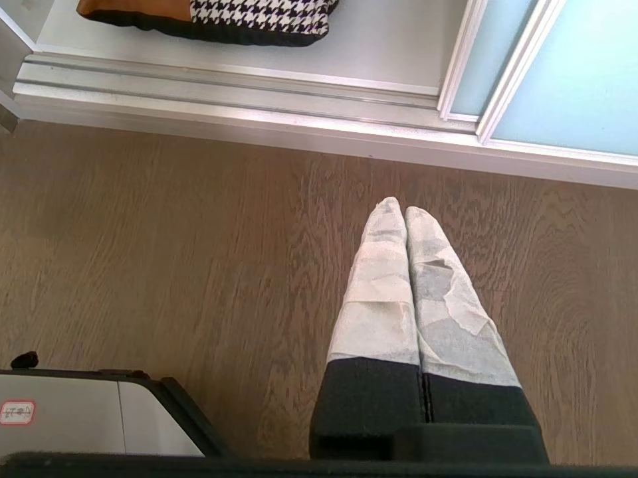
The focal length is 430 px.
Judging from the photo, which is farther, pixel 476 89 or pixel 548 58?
pixel 476 89

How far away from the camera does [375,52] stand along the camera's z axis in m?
0.81

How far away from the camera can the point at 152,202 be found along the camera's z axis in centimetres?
83.2

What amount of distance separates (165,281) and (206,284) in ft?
0.24

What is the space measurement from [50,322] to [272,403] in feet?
1.34

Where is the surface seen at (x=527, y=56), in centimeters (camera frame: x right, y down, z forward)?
(27.4, -24.0, 53.4)

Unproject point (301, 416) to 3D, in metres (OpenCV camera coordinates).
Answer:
(-0.027, 0.288, 0.695)

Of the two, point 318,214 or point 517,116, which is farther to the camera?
point 318,214

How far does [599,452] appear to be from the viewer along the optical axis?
661 millimetres

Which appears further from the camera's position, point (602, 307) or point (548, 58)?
point (602, 307)

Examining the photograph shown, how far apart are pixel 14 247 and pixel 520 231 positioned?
92.7 cm

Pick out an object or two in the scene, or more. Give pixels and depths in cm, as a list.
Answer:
- aqua door (633, 74): 52.9 cm

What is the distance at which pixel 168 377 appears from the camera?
696 mm

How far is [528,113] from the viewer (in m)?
0.65

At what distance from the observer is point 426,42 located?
0.80 meters

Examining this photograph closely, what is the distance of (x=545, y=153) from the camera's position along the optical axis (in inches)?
28.52

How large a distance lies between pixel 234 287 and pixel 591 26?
655 millimetres

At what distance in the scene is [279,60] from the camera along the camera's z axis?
812 mm
